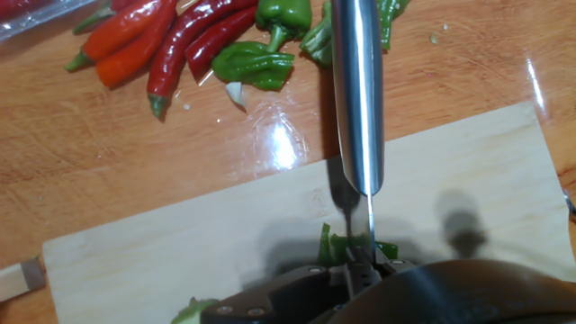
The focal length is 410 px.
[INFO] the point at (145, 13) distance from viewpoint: 0.270m
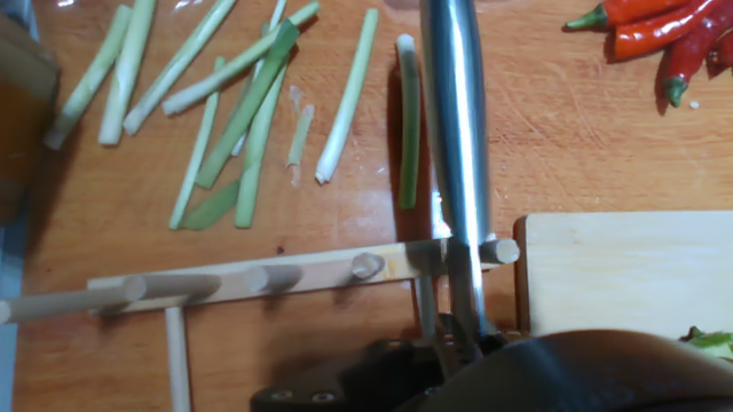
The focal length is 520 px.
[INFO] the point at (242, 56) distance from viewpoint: 0.288m
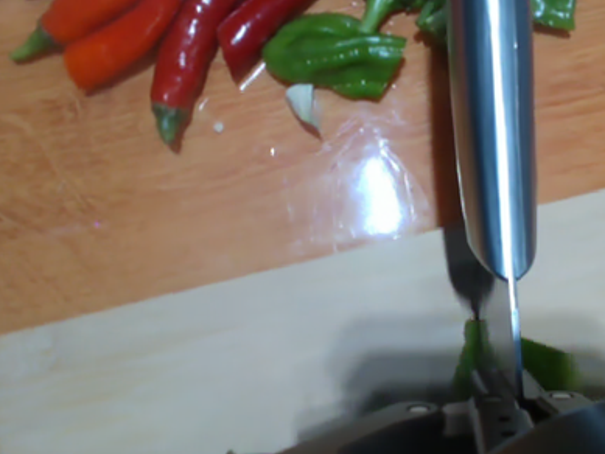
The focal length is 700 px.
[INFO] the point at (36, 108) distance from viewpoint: 0.298m
